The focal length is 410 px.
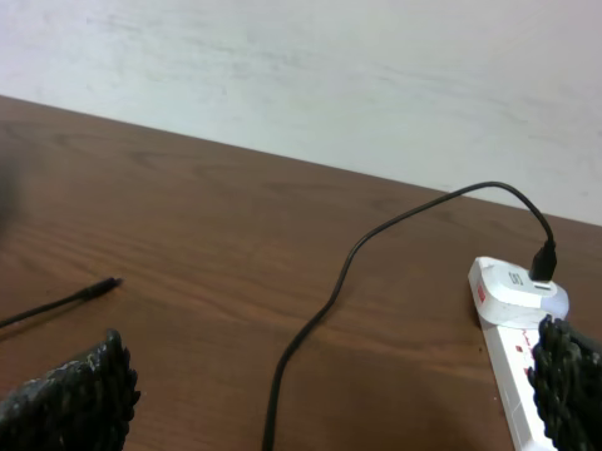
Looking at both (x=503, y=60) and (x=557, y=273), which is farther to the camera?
(x=503, y=60)

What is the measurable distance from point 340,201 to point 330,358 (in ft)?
0.850

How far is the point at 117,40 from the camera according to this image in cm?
59.3

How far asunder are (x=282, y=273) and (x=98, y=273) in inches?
6.28

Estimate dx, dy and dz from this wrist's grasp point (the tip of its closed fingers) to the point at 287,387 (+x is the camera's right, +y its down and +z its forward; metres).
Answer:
(-0.014, 0.078, 0.187)

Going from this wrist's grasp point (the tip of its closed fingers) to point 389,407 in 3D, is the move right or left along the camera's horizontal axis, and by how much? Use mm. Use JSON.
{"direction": "right", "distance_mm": 56}

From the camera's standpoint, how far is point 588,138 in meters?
0.525

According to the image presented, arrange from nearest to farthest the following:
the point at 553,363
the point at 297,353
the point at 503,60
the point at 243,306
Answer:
1. the point at 553,363
2. the point at 297,353
3. the point at 243,306
4. the point at 503,60

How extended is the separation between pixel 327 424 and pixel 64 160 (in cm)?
46.1

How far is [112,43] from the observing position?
1.953 feet

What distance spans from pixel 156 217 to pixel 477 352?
34.1 cm

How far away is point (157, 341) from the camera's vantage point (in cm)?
30.4

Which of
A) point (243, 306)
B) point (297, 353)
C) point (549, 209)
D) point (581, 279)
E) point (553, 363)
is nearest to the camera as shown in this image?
point (553, 363)

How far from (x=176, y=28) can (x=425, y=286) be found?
0.475 metres

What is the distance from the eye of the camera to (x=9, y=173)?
48.2 cm

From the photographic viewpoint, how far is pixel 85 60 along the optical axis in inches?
24.28

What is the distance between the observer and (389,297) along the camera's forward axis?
1.239 ft

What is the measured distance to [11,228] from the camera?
1.302ft

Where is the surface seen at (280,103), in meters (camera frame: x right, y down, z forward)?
(-0.029, -0.176, 0.587)

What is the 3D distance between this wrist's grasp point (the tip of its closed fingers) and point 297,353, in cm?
22.3

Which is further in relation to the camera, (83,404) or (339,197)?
(339,197)

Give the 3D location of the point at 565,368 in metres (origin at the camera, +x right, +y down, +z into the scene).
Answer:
(0.051, 0.028, 0.076)

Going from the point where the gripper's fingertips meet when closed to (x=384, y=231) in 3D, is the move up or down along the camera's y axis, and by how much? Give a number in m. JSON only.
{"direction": "up", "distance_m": 0.028}

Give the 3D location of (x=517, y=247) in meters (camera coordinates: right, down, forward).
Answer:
(0.268, 0.027, 0.486)

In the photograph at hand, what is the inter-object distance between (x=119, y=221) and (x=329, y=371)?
0.882ft

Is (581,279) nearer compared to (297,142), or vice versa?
(581,279)

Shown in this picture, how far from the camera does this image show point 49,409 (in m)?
0.072
